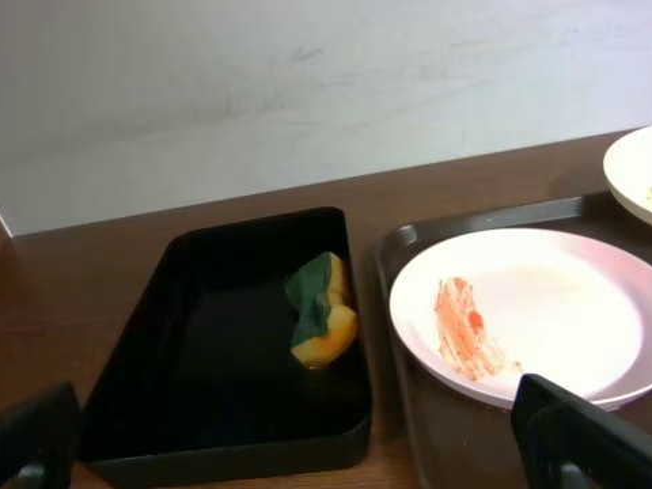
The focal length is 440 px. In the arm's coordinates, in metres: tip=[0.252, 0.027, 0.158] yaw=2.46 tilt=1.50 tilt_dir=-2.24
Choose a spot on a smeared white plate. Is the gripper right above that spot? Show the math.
Smeared white plate: pixel (545, 313)
Where the gripper would land: below the image
Gap right in the image ≈ 0.150 m
Gap up in the image ≈ 0.186 m
Image right, in the arm's axes = (cos(yaw), sin(yaw)) = (cos(2.46), sin(2.46)) = (-0.777, 0.630)
Image up, in the arm's axes = (-sin(yaw), cos(yaw)) = (-0.630, -0.777)
Move = gap right * image right + gap up * image up = 0.150 * (-0.777, 0.630) + 0.186 * (-0.630, -0.777) = (-0.234, -0.050) m
Goal = tip + move = (0.252, 0.027) + (-0.234, -0.050) = (0.018, -0.023) m
Length of the move = sqrt((-0.234)^2 + (-0.050)^2) = 0.239 m
Lined up (within 0.02 m)? 0.239 >= 0.02, so no
